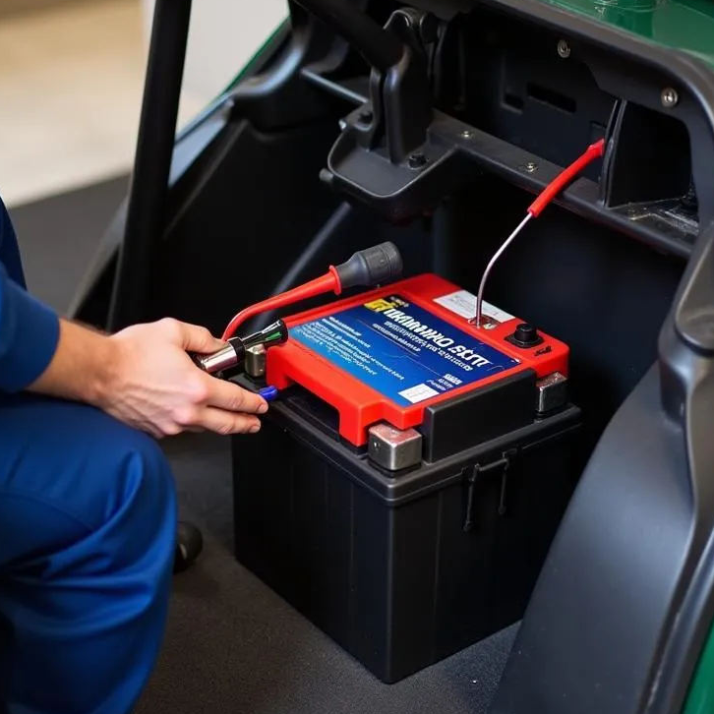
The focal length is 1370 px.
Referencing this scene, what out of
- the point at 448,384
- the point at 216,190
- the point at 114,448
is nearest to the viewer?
the point at 114,448

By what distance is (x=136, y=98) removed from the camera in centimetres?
316

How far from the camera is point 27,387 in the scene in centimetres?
107

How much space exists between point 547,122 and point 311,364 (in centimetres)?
37

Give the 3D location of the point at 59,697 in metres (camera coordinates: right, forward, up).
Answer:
(-0.26, 1.18, -0.29)

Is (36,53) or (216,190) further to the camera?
(36,53)

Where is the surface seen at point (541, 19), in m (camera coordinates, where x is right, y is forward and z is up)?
(0.17, 1.29, 0.32)

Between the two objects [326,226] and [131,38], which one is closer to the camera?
[326,226]

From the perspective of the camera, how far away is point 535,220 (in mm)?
1575

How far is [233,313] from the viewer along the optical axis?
1.77 meters

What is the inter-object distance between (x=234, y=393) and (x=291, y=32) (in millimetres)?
634

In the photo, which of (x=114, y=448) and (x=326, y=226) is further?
(x=326, y=226)

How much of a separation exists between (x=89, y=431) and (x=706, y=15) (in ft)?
2.38

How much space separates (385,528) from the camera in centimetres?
137

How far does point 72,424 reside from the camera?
1111mm

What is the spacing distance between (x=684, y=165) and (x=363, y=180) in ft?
1.18

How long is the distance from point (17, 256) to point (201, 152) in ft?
1.02

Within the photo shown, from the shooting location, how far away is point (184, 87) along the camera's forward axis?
3.06m

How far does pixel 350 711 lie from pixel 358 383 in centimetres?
34

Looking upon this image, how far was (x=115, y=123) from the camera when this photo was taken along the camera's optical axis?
303cm

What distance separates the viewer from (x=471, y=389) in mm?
1362

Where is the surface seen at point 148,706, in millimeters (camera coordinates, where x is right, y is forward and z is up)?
(-217, 1442, -365)

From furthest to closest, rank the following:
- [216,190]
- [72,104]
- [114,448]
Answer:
1. [72,104]
2. [216,190]
3. [114,448]
